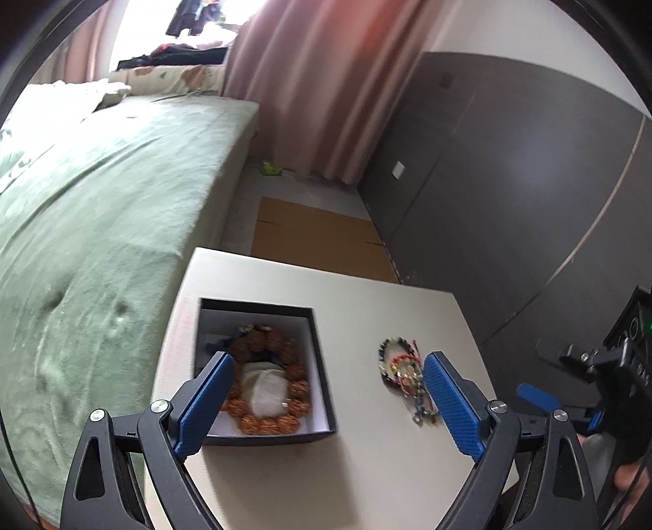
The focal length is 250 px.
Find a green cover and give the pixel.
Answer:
(102,204)

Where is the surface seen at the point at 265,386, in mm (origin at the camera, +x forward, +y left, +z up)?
(193, 53, -87)

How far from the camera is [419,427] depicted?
0.779 feet

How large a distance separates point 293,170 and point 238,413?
158.4cm

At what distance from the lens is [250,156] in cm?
142.3

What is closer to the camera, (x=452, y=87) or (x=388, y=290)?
(x=388, y=290)

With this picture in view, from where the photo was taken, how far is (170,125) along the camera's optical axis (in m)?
0.597

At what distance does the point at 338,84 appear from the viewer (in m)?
1.082

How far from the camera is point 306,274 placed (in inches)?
13.39

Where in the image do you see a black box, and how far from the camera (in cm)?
(261,366), 20.5 cm

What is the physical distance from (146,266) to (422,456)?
39.1 centimetres

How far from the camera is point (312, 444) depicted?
0.195 meters

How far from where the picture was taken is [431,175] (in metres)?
0.994

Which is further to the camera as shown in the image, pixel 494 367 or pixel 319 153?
pixel 319 153

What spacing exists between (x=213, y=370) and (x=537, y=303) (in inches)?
29.33

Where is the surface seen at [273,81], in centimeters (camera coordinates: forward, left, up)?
(107.2, 31.7, 115.8)

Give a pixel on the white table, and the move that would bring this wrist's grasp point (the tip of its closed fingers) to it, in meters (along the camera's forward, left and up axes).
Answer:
[366,469], offset (0.059, -0.037, -0.143)

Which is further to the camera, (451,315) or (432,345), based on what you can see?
(451,315)

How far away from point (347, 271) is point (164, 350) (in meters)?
0.920

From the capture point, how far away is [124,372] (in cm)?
16.6
